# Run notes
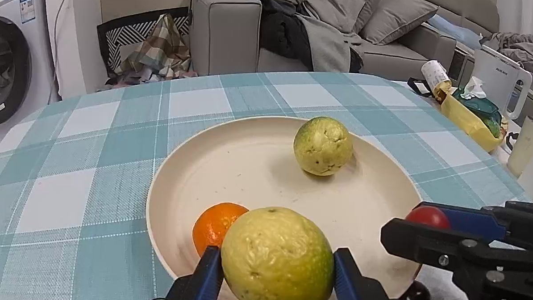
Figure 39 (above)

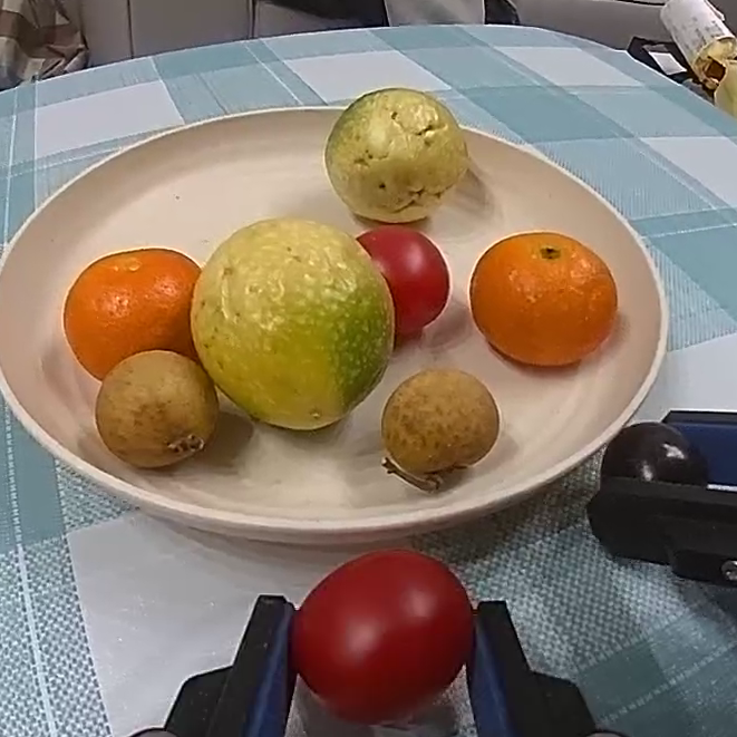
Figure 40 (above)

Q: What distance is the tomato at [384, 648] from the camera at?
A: 113 mm.
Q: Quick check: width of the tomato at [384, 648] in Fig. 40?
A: 33 mm.
